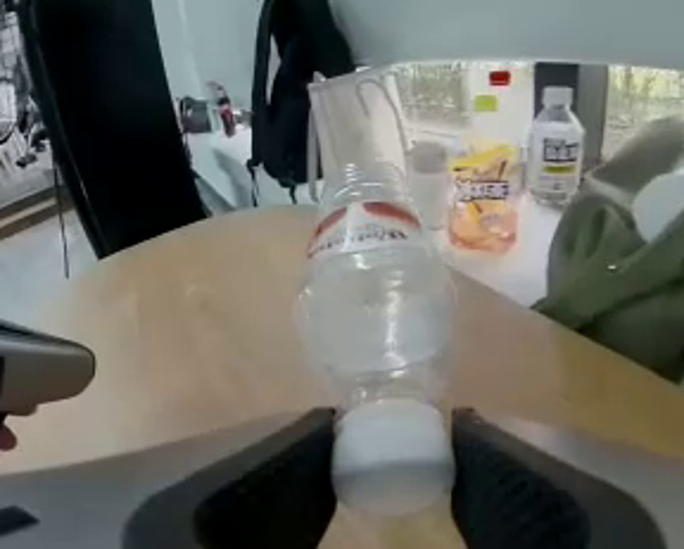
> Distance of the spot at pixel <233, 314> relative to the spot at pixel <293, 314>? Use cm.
6.0 centimetres
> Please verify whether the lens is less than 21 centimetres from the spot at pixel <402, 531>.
yes
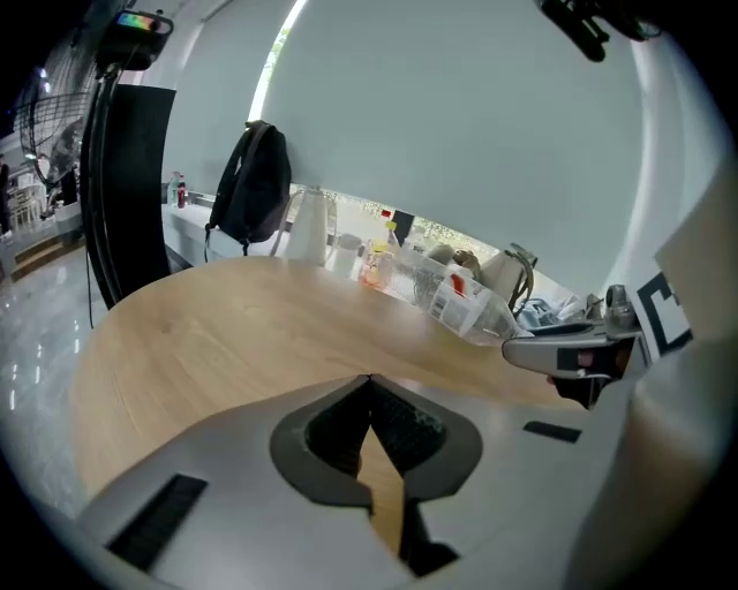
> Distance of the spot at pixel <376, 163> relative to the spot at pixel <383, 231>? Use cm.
27.8 centimetres
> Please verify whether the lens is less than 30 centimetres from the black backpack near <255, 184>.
no
